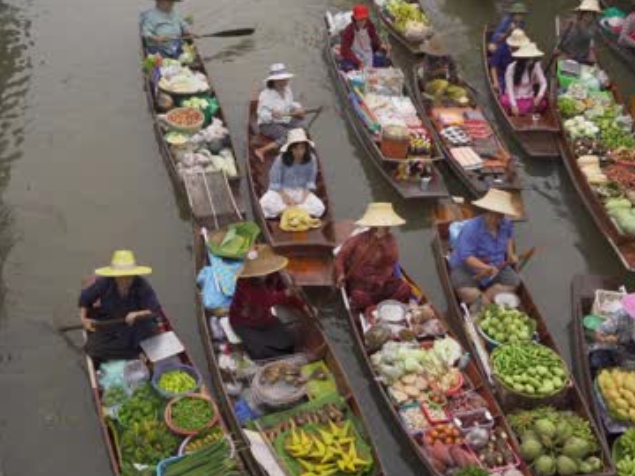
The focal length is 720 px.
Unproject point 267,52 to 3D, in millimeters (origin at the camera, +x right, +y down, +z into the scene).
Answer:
(-1142, -4289, 16786)

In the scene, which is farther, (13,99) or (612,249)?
(13,99)

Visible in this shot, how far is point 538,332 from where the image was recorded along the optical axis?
9244 mm

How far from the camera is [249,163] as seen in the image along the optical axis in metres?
11.9

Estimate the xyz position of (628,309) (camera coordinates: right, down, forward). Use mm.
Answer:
(3779, 866, 8483)

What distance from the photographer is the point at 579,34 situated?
49.5 feet

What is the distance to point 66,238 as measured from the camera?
1158 cm

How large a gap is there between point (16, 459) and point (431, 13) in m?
14.9

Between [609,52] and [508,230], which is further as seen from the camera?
[609,52]

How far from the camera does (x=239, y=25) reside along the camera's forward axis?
17.8m

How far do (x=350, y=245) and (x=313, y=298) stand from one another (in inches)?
47.9

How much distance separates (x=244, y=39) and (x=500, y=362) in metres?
11.3

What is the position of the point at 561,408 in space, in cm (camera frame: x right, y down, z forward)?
(293, 204, 842)

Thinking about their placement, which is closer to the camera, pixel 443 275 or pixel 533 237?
pixel 443 275

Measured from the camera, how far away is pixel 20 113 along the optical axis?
14.4 meters

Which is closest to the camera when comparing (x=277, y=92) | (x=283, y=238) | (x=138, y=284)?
(x=138, y=284)

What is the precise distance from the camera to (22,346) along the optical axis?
9886 mm

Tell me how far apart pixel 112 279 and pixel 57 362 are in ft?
6.04

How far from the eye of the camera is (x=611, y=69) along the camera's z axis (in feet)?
55.5

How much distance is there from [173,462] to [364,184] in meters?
7.14

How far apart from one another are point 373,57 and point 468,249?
639 cm

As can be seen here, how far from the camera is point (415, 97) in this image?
46.1 feet

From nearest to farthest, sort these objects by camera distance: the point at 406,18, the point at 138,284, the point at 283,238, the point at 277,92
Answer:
the point at 138,284 < the point at 283,238 < the point at 277,92 < the point at 406,18
